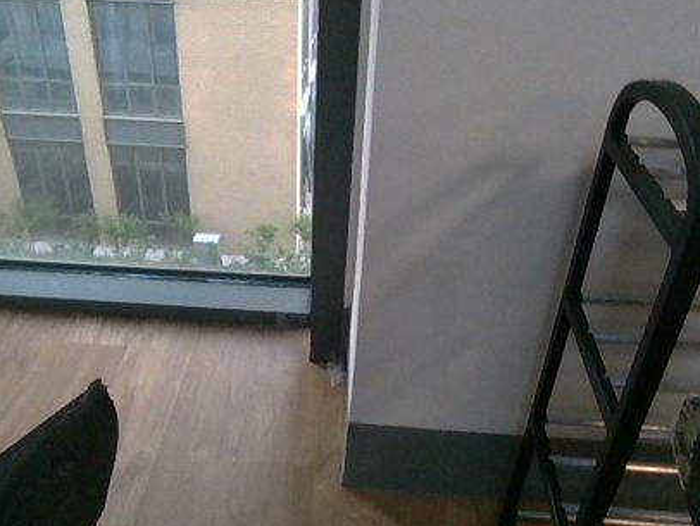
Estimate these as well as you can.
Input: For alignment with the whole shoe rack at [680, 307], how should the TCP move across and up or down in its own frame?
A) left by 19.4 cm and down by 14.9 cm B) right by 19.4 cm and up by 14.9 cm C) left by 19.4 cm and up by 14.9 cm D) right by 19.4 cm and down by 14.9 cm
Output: D)
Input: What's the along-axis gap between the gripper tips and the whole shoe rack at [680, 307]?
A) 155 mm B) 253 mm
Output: B)
